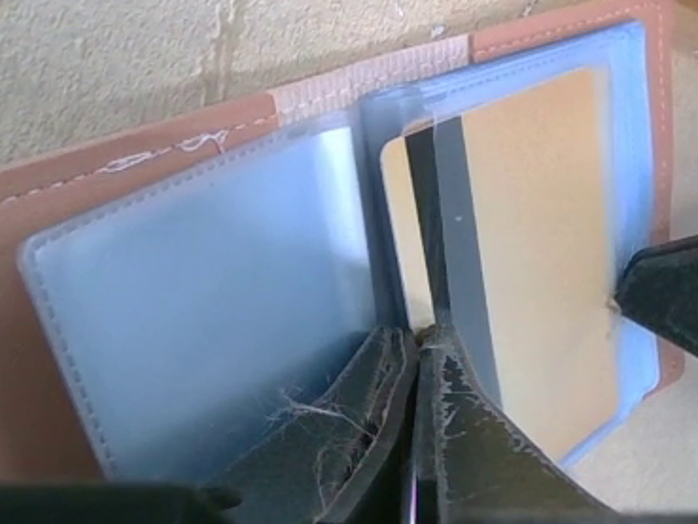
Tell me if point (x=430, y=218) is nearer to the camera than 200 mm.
yes

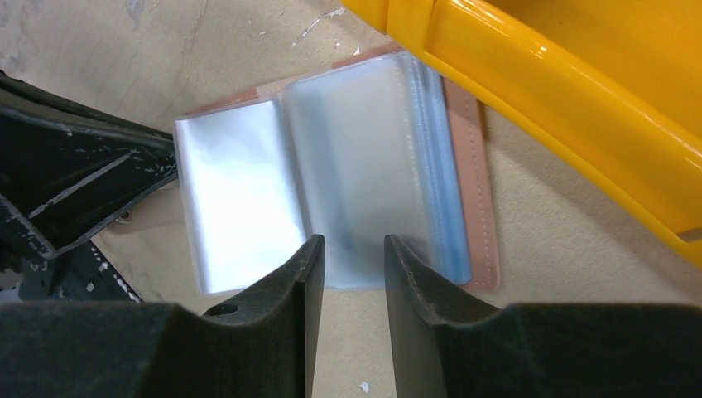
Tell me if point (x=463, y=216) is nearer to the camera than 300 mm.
yes

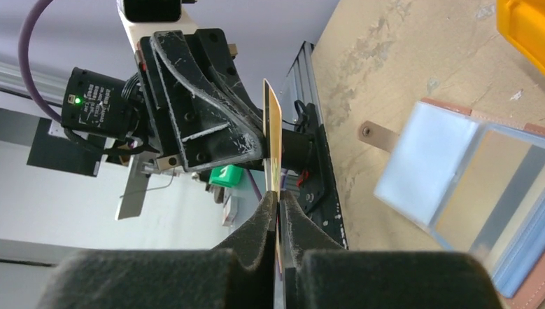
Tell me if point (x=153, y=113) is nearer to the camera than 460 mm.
yes

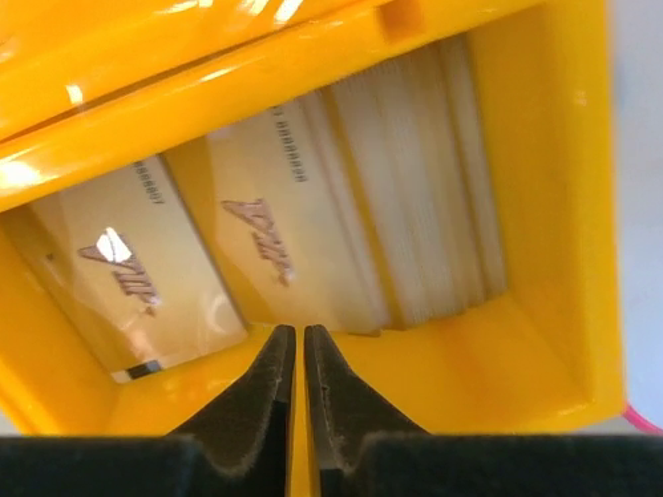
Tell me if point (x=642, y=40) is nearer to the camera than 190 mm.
yes

